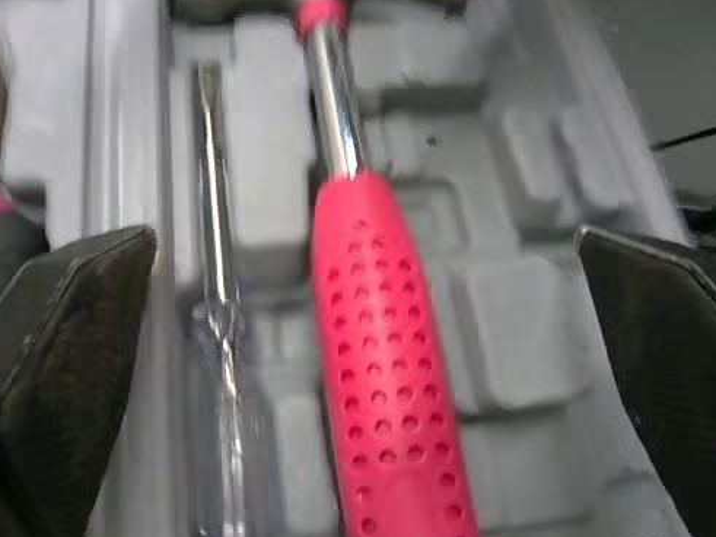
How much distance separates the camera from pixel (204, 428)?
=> Close to 4.0 in.
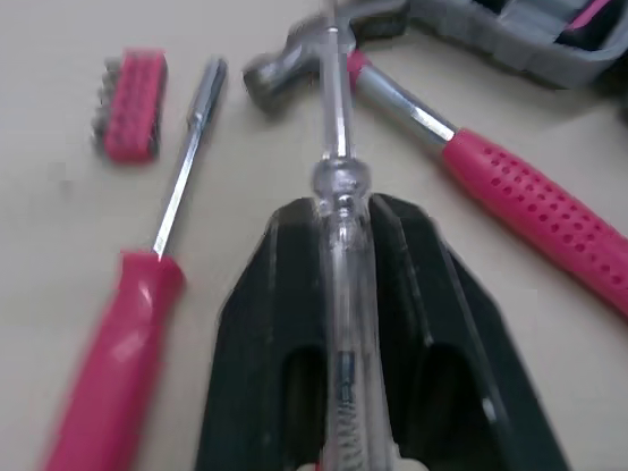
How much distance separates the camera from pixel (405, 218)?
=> Close to 3.0 in.
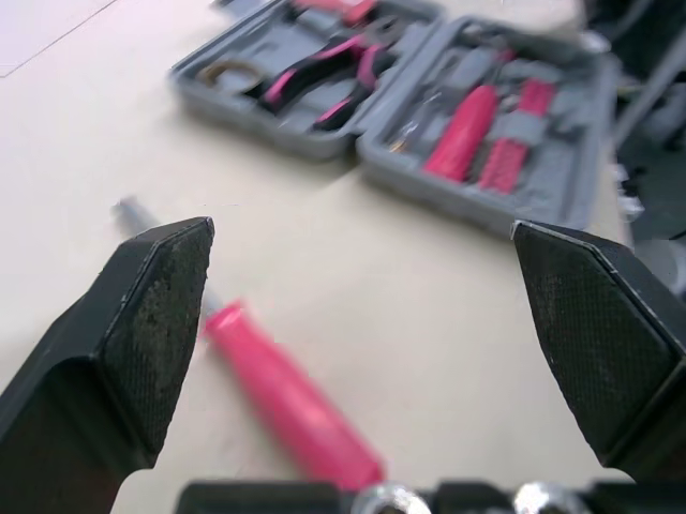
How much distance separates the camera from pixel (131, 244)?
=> Close to 2.8 in.
